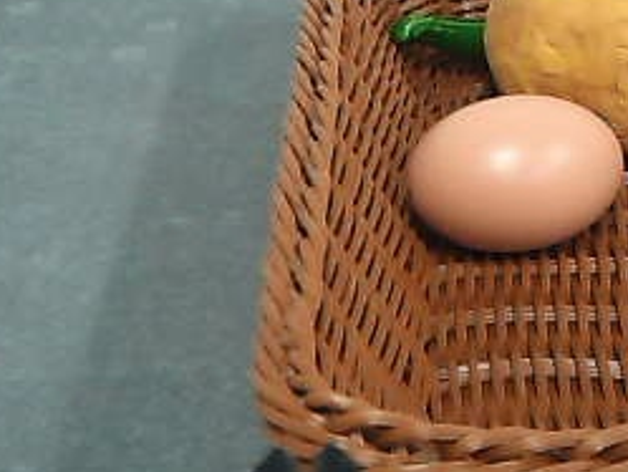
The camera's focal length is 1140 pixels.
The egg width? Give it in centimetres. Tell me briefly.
The physical width of the egg comes out to 5.9 centimetres.
